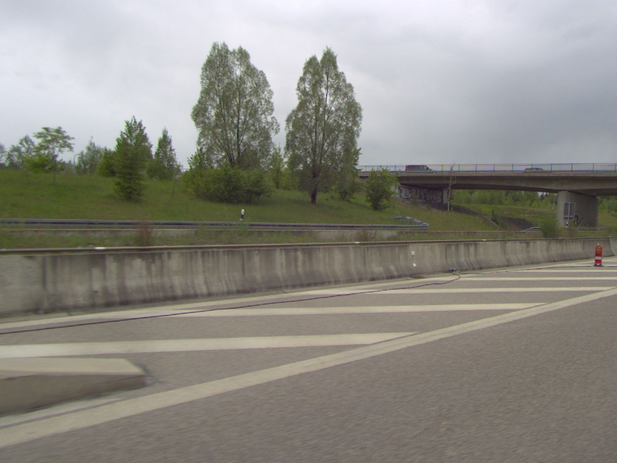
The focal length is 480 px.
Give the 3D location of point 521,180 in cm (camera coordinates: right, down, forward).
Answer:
(3094, -710, 6863)

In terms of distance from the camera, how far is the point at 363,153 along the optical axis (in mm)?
57231

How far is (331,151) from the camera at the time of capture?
45804 millimetres

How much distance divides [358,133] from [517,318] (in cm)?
3973

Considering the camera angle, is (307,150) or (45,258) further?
(307,150)

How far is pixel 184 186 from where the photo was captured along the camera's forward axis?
44.1 m

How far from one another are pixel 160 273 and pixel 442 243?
885 centimetres

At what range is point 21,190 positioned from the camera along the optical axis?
30.3 m

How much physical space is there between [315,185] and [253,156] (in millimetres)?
6280

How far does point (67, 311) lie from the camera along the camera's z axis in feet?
23.9

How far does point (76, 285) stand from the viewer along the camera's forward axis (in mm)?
7497

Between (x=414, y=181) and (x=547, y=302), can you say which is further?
(x=414, y=181)

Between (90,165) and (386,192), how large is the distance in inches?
1754

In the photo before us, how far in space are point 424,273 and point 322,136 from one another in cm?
3263

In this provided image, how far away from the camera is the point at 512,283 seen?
1178cm

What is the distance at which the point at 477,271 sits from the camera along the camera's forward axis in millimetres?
14569

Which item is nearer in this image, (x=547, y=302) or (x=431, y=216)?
(x=547, y=302)

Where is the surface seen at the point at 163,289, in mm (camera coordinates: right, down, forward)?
(-2475, 958, 8247)

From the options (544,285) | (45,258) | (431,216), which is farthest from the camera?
(431,216)

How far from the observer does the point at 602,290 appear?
10.9 m

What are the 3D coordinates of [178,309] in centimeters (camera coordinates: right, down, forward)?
(-204, 118, 759)

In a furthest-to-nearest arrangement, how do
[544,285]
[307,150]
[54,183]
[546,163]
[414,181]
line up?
[414,181] → [546,163] → [307,150] → [54,183] → [544,285]

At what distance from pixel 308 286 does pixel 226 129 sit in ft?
111
